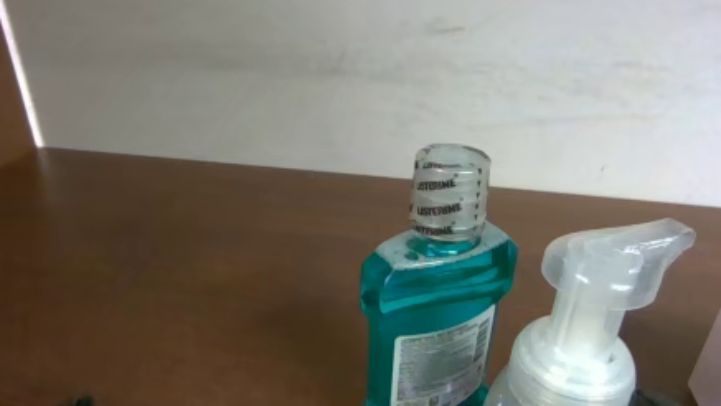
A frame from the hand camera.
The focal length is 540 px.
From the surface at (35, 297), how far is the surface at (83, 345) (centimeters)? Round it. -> 8 centimeters
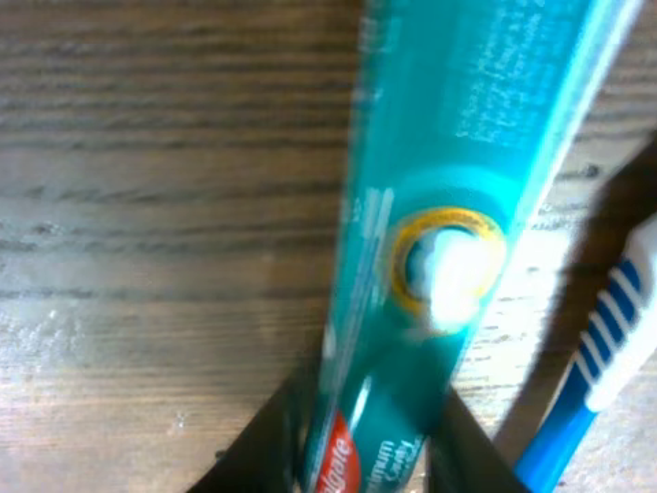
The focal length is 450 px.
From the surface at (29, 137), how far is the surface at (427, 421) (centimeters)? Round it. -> 8 centimeters
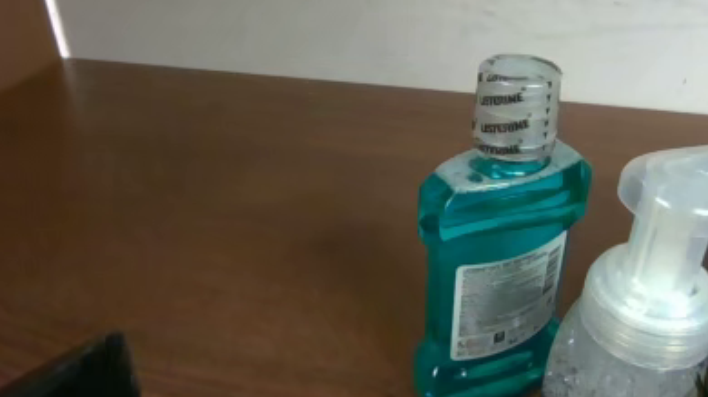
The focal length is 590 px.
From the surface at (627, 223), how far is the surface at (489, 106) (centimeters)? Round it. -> 26 centimeters
